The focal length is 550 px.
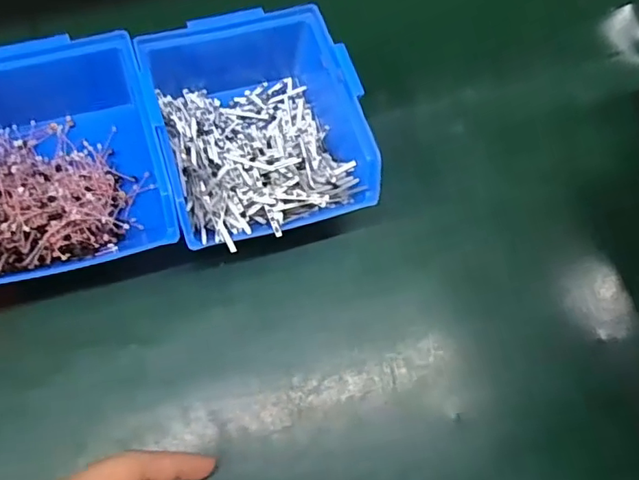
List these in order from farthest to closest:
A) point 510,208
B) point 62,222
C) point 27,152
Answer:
point 510,208, point 27,152, point 62,222

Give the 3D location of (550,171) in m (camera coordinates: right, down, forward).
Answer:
(0.163, -0.048, 0.420)

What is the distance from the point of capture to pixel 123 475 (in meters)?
0.254

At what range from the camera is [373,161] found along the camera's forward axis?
33.9 centimetres

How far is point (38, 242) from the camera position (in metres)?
0.302

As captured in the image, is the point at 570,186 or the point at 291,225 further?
the point at 570,186

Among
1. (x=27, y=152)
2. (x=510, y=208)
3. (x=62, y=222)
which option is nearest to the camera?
(x=62, y=222)

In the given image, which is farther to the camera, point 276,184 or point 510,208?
point 510,208

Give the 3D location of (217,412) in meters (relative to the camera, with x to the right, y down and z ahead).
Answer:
(-0.060, 0.102, 0.317)

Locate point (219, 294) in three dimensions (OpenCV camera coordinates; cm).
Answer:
(-6.4, 3.4, 34.3)

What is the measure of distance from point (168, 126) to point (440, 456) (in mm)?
261

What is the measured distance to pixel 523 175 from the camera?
1.368ft

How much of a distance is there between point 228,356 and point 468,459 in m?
0.156

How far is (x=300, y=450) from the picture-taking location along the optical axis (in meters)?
0.319

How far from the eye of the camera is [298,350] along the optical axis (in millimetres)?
344

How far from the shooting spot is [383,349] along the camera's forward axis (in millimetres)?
354

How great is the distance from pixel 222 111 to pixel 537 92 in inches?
9.41

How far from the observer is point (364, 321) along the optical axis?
1.174 ft

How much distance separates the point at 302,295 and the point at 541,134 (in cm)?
21.7

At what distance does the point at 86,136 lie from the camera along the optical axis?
0.363 metres

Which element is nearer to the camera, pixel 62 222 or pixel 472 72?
pixel 62 222

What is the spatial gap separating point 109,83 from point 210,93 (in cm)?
7.1

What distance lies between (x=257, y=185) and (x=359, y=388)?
140 millimetres
